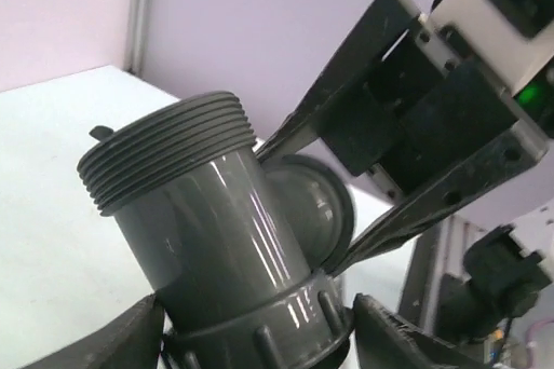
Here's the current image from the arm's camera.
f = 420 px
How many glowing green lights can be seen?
One
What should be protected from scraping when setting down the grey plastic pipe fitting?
Its screw threads
Are my finger tips less than 6.3 centimeters off from the ribbed collar near (x=260, y=343)? Return a boolean.
True
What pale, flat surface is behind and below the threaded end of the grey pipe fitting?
A white tabletop
